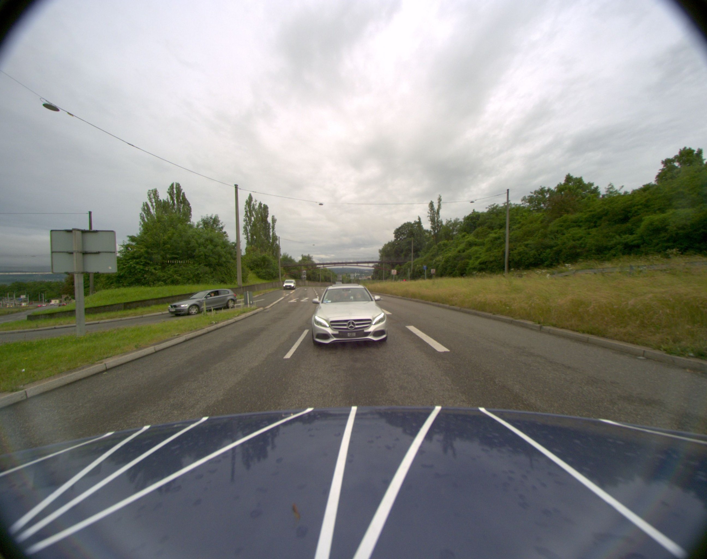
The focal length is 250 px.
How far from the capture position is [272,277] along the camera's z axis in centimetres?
5114

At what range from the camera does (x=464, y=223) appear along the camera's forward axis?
6904 cm

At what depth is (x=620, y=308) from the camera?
573 centimetres

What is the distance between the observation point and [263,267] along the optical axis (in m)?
47.5

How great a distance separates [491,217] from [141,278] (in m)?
65.5

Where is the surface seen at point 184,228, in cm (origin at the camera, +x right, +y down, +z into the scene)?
(-1884, -599, 2745)

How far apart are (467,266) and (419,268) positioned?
1790cm

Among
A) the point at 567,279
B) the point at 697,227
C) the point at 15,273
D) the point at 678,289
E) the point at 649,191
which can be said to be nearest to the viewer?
the point at 678,289

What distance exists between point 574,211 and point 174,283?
46.2m

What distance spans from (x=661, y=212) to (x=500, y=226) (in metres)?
27.3

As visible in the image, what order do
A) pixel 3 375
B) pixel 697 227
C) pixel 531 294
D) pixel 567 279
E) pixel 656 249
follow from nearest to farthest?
pixel 3 375, pixel 531 294, pixel 567 279, pixel 697 227, pixel 656 249

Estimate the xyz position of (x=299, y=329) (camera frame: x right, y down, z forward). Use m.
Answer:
(-1.90, 1.64, 8.60)

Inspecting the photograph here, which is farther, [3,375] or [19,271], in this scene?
[19,271]

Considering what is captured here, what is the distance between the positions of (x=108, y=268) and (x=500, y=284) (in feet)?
55.0

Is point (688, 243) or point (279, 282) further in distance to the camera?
point (279, 282)

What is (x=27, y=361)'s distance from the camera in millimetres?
5487

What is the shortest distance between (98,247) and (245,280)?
25.6 m

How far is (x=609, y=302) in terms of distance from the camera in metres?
6.07

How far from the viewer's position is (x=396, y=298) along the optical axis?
845 inches

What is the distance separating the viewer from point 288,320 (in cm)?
1100

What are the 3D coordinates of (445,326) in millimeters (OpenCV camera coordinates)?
(3112, 1510, 8579)

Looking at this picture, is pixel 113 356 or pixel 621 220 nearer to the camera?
pixel 113 356

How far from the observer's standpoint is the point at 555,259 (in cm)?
2637
